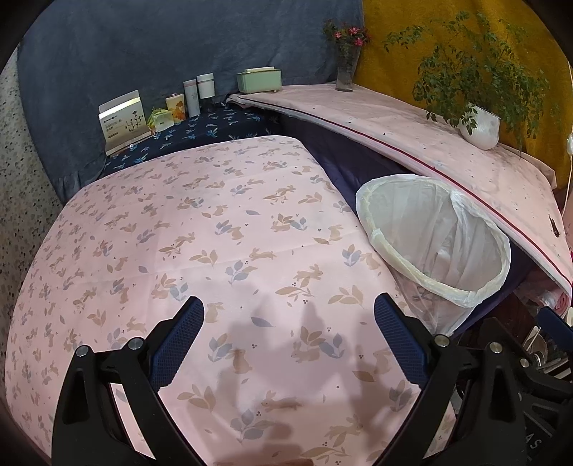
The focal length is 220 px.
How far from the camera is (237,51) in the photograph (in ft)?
2.58

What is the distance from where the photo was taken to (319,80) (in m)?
1.10

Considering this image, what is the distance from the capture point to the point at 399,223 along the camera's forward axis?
40.1 cm

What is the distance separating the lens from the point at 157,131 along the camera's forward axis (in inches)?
29.60

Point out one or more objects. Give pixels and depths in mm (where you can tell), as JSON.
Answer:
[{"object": "bin", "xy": [434, 236], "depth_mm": 373}, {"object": "pink tablecloth", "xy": [215, 233], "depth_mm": 273}, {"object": "green tissue box", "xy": [259, 79], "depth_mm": 810}, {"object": "potted plant", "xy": [479, 123]}, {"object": "flower vase", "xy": [347, 68], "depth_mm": 915}]

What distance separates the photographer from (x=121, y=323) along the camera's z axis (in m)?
0.18

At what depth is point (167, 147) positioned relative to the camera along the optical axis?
0.61 metres

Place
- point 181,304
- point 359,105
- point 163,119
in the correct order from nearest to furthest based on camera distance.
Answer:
point 181,304
point 359,105
point 163,119

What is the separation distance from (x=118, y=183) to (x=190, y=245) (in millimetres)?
336

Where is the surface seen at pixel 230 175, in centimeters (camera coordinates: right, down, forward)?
(-10.3, -10.4, 37.9)

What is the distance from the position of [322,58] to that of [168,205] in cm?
123.9

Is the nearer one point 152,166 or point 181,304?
point 181,304

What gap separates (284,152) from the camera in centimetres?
42.8

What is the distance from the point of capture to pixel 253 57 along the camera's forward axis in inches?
33.41

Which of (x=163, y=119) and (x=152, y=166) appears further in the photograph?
(x=163, y=119)

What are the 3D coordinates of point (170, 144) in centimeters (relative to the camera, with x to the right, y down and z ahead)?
(-39.7, -29.9, 62.8)

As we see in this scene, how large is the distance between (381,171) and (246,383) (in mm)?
641

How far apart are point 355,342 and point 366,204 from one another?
0.588 feet
